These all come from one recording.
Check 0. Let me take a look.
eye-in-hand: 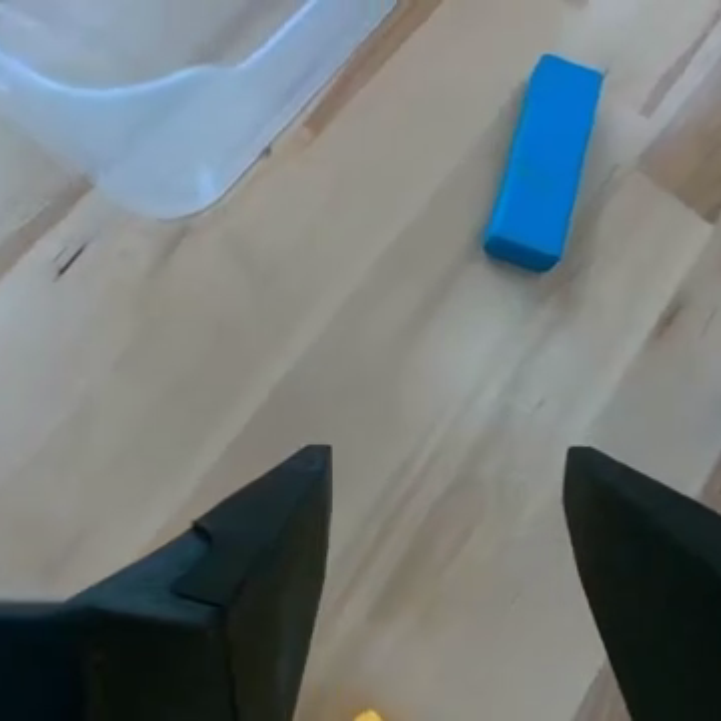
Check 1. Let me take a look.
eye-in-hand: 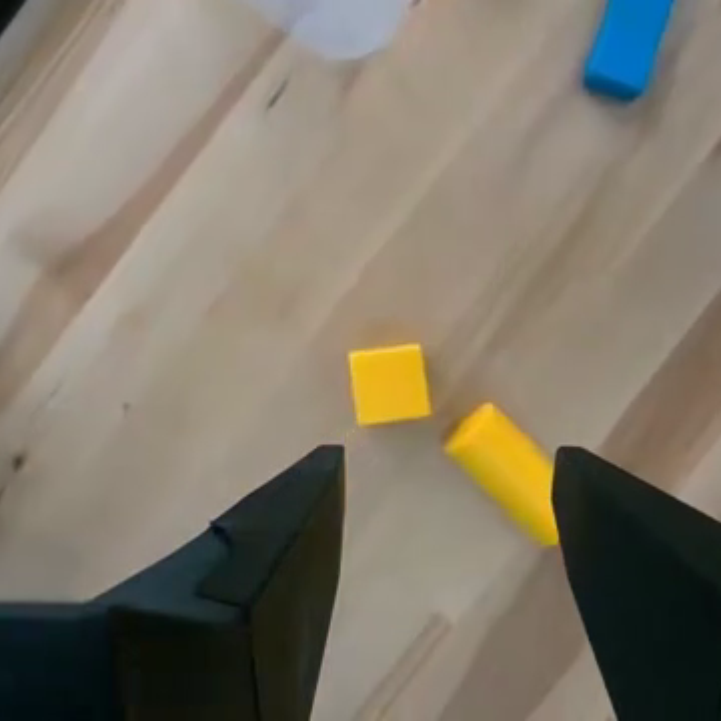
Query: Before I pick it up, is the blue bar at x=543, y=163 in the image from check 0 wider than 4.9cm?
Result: No
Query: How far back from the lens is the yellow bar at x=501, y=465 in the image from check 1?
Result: Around 27.3cm
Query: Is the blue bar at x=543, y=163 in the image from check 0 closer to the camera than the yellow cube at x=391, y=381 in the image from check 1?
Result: Yes
